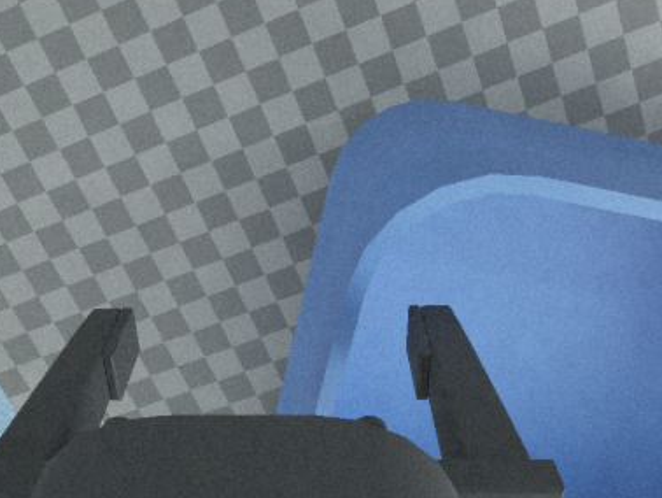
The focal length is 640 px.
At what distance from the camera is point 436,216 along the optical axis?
0.679 feet

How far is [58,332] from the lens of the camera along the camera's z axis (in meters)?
0.22

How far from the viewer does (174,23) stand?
182 mm

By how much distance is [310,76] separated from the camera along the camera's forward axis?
19.0 cm

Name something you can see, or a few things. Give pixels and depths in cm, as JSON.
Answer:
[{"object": "bin", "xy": [613, 351], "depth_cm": 23.0}]

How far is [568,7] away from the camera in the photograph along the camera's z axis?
0.19 meters

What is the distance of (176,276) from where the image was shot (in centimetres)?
21.5

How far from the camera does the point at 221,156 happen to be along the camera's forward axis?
19.9 centimetres

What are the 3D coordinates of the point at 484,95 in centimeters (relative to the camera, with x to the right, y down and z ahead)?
(4.7, -4.7, 19.5)

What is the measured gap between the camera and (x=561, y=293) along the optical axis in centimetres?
22.0
